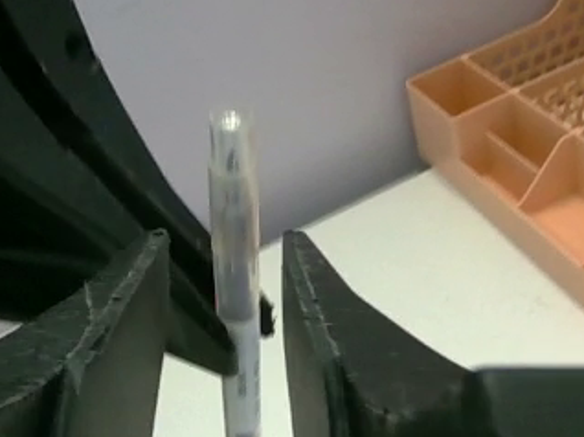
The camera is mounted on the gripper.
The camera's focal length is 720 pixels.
what depth is the spot at (72, 120) at
Answer in a sentence.
Answer:
That's 16.3 cm.
Depth to the spot at (553, 314), please. Answer in a sentence.
Answer:
The depth is 57.1 cm.
How far are the spot at (482, 270) and the spot at (109, 224) from each other? Tell me briefly.
Answer:
Roughly 50.2 cm in a straight line.
Looking at this photo, what's the depth of the spot at (460, 44)? Tell me briefly.
Answer:
72.6 cm, roughly.
